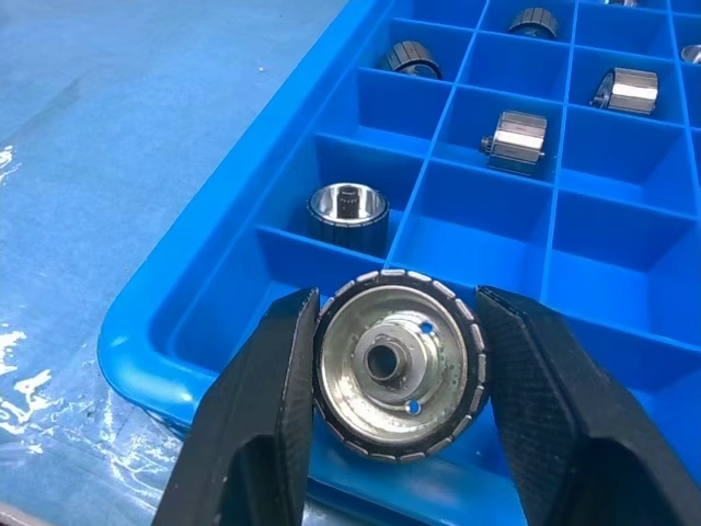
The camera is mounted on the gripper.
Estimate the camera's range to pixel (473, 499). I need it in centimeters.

about 8.7 centimeters

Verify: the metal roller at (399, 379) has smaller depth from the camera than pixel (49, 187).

yes

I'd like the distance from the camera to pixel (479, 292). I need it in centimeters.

about 10.1 centimeters

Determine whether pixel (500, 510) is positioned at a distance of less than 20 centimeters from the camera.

yes

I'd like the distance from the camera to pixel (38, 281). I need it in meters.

about 0.185 meters

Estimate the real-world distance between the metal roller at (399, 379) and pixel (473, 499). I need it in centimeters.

about 2.8 centimeters

